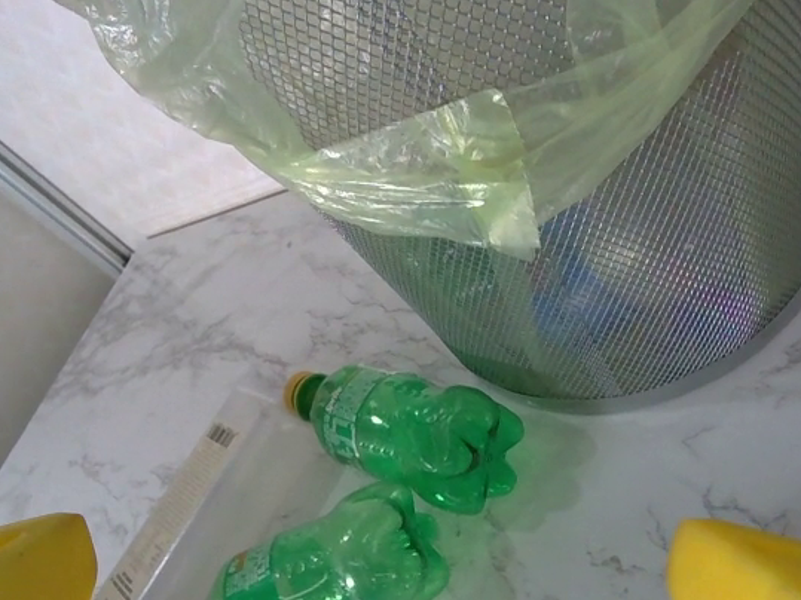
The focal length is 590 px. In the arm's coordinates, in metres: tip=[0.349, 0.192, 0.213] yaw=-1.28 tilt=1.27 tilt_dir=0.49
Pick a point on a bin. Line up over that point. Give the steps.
Bin: at (645, 259)
Going straight down, the gripper lands: below the image
Error right in the image ≈ 0.058 m
Error up in the image ≈ 0.124 m
Image right, in the arm's axes = (cos(yaw), sin(yaw)) = (cos(-1.28), sin(-1.28)) = (0.287, -0.958)
Image up, in the arm's axes = (-sin(yaw), cos(yaw)) = (0.958, 0.287)
Move = error right × image right + error up × image up = 0.058 × (0.287, -0.958) + 0.124 × (0.958, 0.287) = (0.135, -0.020) m
Goal = tip + move = (0.349, 0.192) + (0.135, -0.020) = (0.484, 0.172) m
Length of the move = √(0.135² + (-0.020)²) = 0.136 m
Already lined up (within 0.02 m)? 0.136 ≥ 0.02, so no
